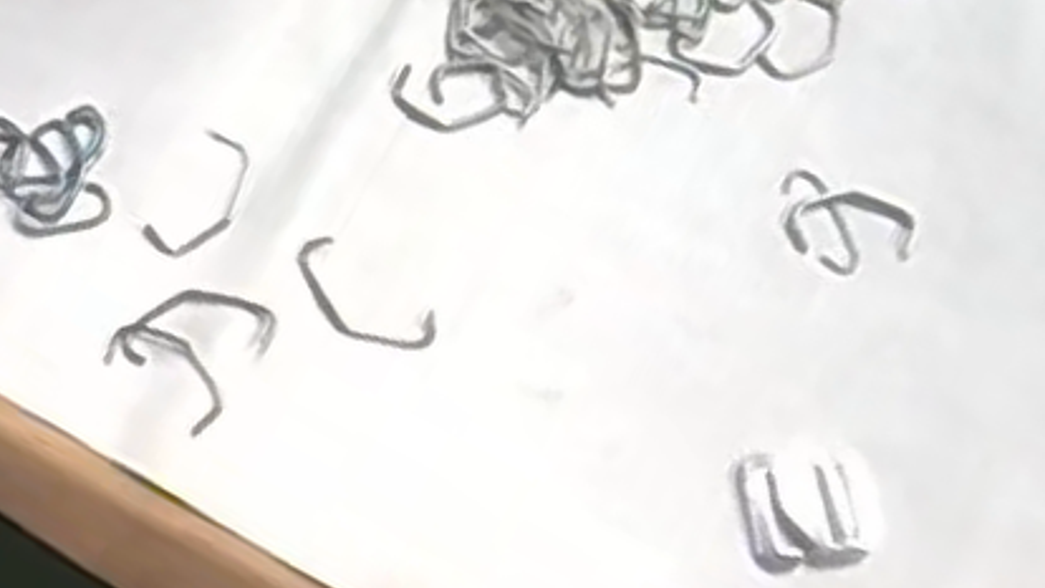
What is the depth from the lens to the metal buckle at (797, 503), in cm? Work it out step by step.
Edges: (738, 511), (878, 511)
Physical size across the view ≈ 3.9 cm
Size in the image = 878 - 738 = 140 px
Focal length ≈ 1560 px
Depth = focal length × physical size / size in the image = 1560 × 3.9 / 140 = 43.5 cm
